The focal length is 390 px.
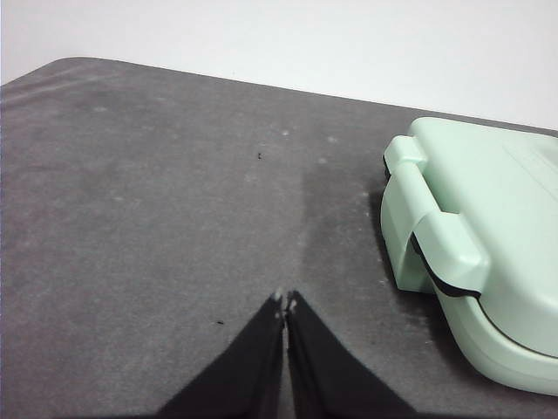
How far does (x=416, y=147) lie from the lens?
1.106 ft

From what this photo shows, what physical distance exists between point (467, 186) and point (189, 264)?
0.20m

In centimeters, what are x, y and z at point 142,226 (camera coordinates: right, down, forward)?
(-11.6, 1.4, 32.2)

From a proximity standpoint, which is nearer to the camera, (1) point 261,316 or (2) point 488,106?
(1) point 261,316

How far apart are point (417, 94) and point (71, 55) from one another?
1.975 feet

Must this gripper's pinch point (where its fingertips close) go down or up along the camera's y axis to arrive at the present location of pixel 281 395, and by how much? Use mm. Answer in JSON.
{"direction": "down", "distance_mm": 74}

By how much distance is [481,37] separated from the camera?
2.113ft

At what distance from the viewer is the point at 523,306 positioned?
0.19 m

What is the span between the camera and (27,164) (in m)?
0.38

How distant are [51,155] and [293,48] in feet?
1.39

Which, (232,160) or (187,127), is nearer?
(232,160)

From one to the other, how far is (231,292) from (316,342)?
0.20m

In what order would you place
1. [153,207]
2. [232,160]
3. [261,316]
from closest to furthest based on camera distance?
[261,316], [153,207], [232,160]

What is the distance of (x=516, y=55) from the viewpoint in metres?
0.66

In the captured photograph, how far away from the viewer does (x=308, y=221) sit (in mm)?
363

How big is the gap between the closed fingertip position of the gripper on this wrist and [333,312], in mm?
160

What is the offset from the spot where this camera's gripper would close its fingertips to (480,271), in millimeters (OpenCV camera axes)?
(105, 4, 93)

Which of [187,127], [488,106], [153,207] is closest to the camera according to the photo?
[153,207]

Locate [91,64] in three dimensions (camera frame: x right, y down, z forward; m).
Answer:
(-0.320, -0.240, 0.656)

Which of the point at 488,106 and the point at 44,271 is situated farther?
the point at 488,106

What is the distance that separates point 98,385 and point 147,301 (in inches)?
2.38

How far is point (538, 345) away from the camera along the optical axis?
19.3cm

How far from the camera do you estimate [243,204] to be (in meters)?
0.37

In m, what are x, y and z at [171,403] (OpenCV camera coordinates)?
(-0.020, 0.034, 0.070)

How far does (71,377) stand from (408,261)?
0.717ft

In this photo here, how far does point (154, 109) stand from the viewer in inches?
20.88

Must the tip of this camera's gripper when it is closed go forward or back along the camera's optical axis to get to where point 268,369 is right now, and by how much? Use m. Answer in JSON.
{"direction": "back", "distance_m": 0.037}
